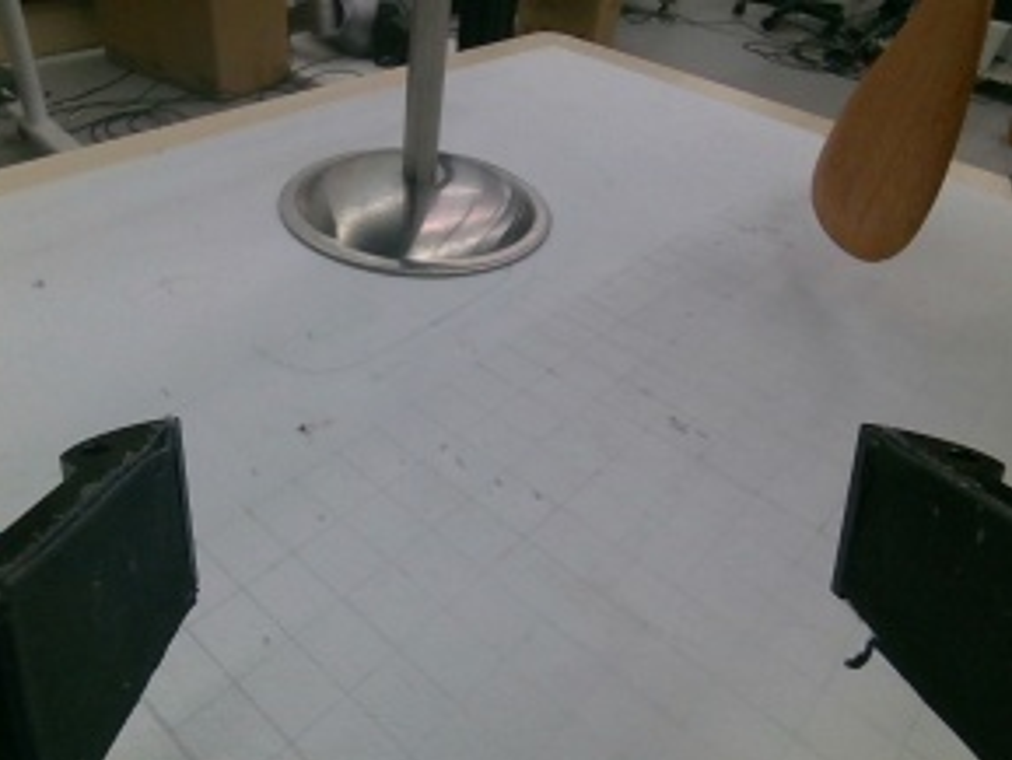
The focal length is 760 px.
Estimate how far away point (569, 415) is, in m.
0.303
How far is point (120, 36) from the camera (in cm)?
222.8
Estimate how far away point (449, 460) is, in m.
0.279
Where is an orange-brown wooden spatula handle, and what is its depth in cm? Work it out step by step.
Position in the image: (894, 138)
Opposite edges: (857, 95), (954, 144)
Size in pixels = √((954 - 857)² + (144 - 95)²) = 109 px
Actual size ≈ 4.5 cm
Distance = focal length · actual size / size in pixels = 760 · 4.5 / 109 = 31.4 cm
